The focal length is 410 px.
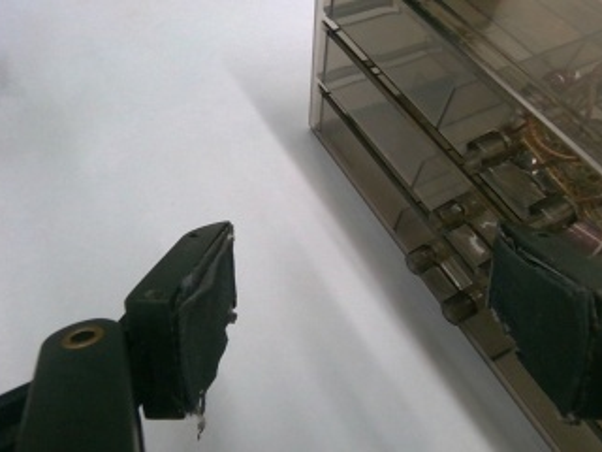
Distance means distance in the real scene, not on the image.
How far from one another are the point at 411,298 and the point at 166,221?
0.407 feet

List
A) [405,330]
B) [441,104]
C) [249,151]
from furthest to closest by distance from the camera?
[249,151] → [405,330] → [441,104]

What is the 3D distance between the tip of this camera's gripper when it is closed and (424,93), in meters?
0.065

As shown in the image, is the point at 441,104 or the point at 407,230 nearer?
the point at 441,104

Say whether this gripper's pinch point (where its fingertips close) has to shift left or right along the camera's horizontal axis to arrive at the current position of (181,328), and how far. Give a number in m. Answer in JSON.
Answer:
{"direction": "left", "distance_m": 0.037}

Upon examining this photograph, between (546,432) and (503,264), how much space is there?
10.9 cm

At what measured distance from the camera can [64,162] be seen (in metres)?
0.226

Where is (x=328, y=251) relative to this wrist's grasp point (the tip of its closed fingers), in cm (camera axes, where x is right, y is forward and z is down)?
(-0.3, 8.6, 0.6)

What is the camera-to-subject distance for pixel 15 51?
27.3 centimetres

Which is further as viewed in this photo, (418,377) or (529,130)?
(418,377)

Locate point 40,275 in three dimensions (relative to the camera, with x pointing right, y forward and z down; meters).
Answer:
(-0.118, 0.193, 0.023)

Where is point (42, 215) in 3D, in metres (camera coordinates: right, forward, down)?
(-0.127, 0.209, -0.005)

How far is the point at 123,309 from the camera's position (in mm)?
183

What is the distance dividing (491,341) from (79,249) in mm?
189

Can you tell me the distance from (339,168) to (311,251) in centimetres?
5.3

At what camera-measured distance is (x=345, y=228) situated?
20.4 centimetres

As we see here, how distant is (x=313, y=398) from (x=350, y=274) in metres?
0.057

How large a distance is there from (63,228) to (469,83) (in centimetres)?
19.2

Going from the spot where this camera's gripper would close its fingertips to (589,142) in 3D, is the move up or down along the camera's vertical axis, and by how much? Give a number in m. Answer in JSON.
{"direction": "up", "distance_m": 0.027}

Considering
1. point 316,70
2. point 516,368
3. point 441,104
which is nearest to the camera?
point 441,104

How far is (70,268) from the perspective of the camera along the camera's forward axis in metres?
0.195

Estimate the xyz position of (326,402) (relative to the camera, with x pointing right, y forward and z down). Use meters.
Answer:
(0.010, 0.164, 0.071)

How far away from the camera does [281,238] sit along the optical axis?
0.662ft

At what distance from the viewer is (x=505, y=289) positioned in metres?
0.087

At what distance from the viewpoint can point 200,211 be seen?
20.9 cm

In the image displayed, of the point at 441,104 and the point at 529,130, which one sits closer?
the point at 529,130

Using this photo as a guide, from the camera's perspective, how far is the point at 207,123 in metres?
0.240
